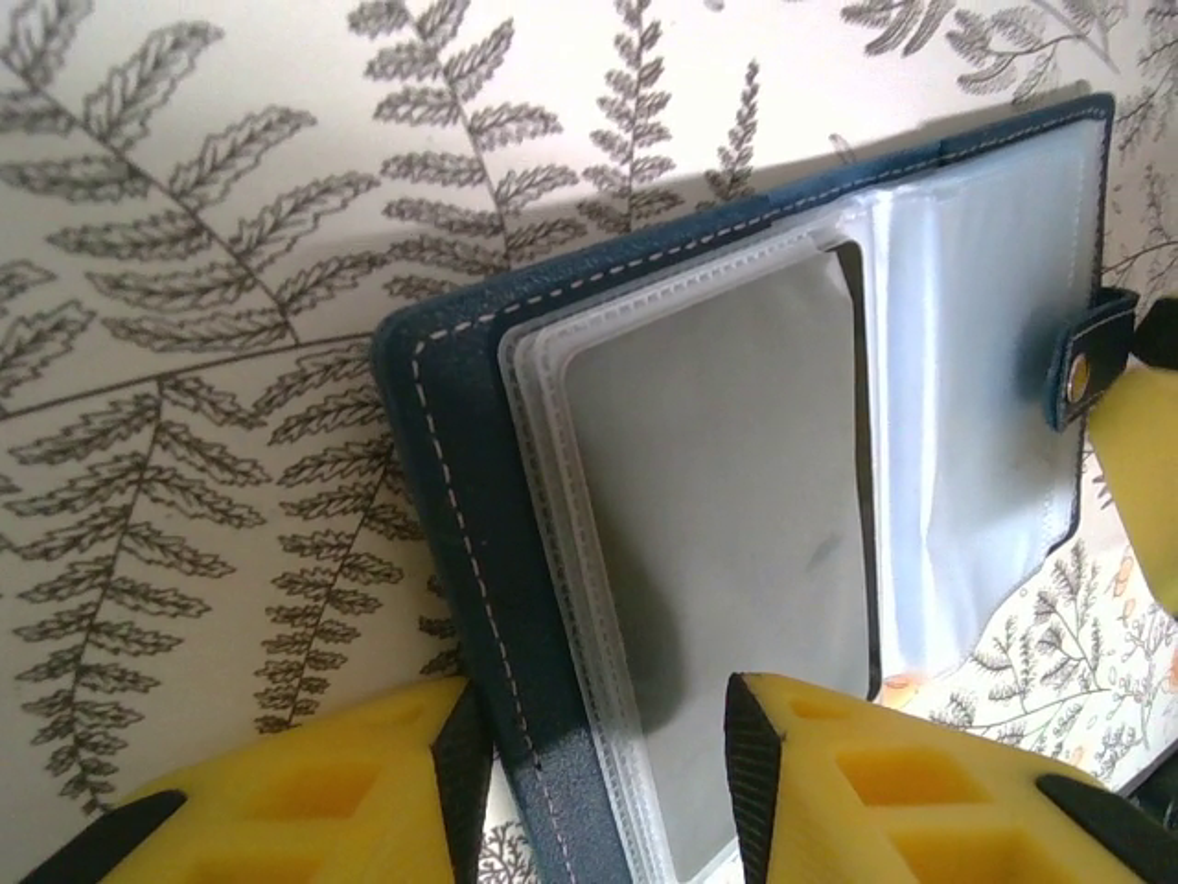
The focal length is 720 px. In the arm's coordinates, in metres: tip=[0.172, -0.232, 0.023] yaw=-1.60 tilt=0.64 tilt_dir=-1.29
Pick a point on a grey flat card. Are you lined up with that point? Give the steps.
Grey flat card: pixel (718, 610)
Where the gripper would land, going straight down: (606, 703)
Error right in the image ≈ 0.021 m
Error up in the image ≈ 0.008 m
Image right, in the arm's axes = (cos(yaw), sin(yaw)) = (cos(-1.60), sin(-1.60)) = (-0.029, -1.000)
Image up, in the arm's axes = (-sin(yaw), cos(yaw)) = (1.000, -0.029)
Move = error right × image right + error up × image up = 0.021 × (-0.029, -1.000) + 0.008 × (1.000, -0.029) = (0.007, -0.021) m
Goal = tip + move = (0.172, -0.232) + (0.007, -0.021) = (0.179, -0.253) m
Distance to move = √(0.007² + (-0.021)²) = 0.022 m
Lined up (within 0.02 m)? 0.022 ≥ 0.02, so no
